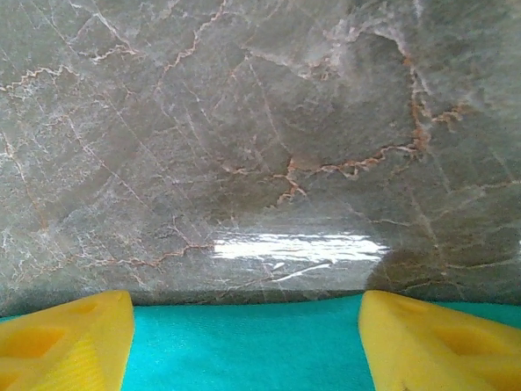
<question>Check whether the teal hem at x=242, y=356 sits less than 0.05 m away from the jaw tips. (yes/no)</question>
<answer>Yes.</answer>
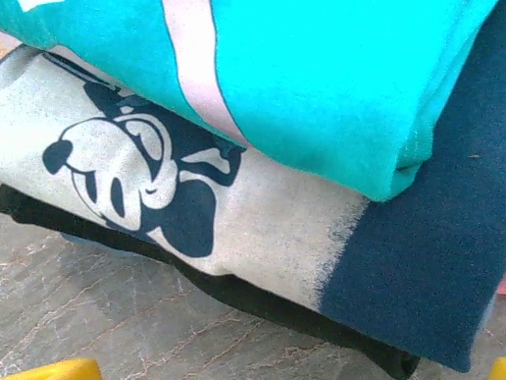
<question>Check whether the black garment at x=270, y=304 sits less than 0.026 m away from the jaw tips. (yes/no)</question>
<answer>No.</answer>
